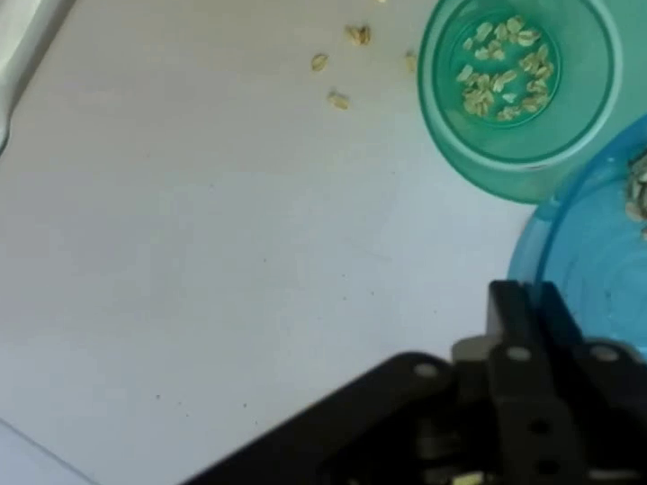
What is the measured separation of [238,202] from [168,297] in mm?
77

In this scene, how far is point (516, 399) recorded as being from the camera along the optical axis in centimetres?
10.2

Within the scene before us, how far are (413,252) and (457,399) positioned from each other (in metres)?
0.26

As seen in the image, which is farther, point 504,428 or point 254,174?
point 254,174

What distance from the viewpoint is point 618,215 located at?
0.594ft

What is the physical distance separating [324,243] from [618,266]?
0.22m

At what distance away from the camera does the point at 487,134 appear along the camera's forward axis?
33.6 centimetres

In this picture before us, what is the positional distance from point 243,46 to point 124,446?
0.27 m

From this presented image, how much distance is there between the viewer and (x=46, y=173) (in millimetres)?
409

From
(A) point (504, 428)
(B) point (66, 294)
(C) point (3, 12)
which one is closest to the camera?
(A) point (504, 428)

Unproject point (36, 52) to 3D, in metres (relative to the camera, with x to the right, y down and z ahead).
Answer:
(-0.159, -0.106, 0.394)

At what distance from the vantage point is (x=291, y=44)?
360 mm

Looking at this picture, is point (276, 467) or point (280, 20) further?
point (280, 20)

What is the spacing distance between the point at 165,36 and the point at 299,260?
0.468 feet

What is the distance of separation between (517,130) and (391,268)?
108 millimetres

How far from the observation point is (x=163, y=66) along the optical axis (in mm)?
378

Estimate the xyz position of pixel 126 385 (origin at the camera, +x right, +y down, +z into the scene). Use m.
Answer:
(-0.124, 0.092, 0.439)

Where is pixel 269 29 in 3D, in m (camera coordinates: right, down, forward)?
(-0.028, -0.114, 0.361)

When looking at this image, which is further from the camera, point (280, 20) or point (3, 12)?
point (3, 12)

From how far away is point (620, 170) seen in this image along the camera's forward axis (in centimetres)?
17.7

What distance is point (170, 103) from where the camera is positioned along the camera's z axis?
38.3 centimetres

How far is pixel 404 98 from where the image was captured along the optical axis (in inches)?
13.98

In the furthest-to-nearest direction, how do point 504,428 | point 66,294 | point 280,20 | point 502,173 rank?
point 66,294 → point 280,20 → point 502,173 → point 504,428
